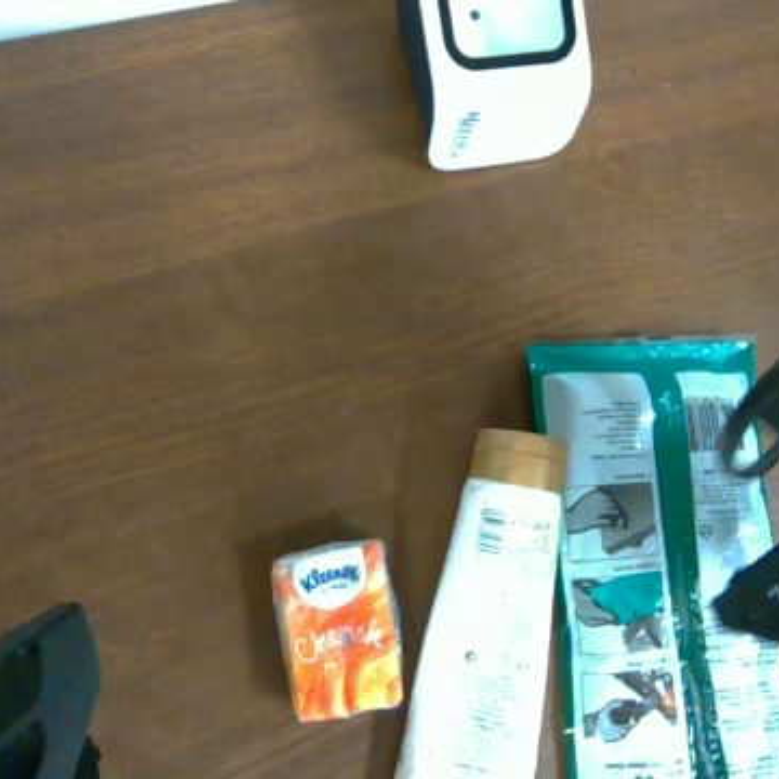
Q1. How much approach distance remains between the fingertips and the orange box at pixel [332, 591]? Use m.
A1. The orange box at pixel [332, 591]: 0.187m.

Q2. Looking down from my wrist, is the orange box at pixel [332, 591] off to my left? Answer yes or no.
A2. yes

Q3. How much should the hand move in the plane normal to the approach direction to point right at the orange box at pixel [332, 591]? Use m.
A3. The gripper should go 0.055m to the left and 0.161m down.

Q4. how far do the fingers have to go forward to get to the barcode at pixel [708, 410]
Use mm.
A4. Approximately 283mm.

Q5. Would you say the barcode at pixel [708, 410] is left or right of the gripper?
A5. Looks like right.

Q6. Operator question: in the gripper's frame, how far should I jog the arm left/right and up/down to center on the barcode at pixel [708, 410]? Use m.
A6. Aligning the claw with the barcode at pixel [708, 410] in the tool frame takes 0.148m to the right and 0.113m down.

